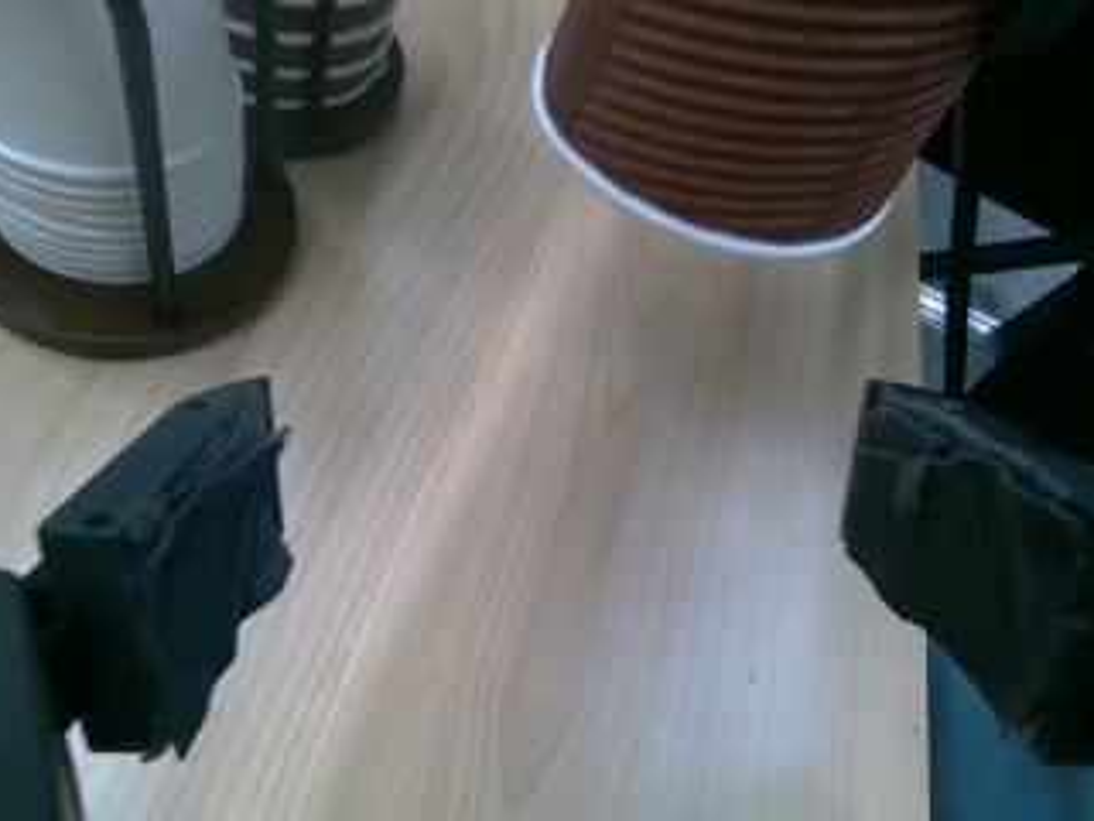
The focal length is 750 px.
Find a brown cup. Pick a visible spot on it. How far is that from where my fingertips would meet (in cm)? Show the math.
Where the fingertips would meet: pixel (552, 459), depth ≈ 11.4 cm
Brown cup: pixel (746, 111), depth ≈ 12.6 cm
Ahead = object depth - fingertip depth = 12.6 - 11.4 = 1.2 cm
Right of the fingertips ≈ 3.4 cm
Down from the fingertips ≈ -5.9 cm
Straight-line distance = sqrt(ahead^2 + right^2 + down^2) = sqrt(1.2^2 + 3.4^2 + (-5.9)^2) = 6.9 cm
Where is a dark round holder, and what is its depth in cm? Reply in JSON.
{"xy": [80, 316], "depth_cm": 21.7}
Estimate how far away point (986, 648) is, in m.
0.074
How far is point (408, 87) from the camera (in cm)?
32.3
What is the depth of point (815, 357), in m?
0.309
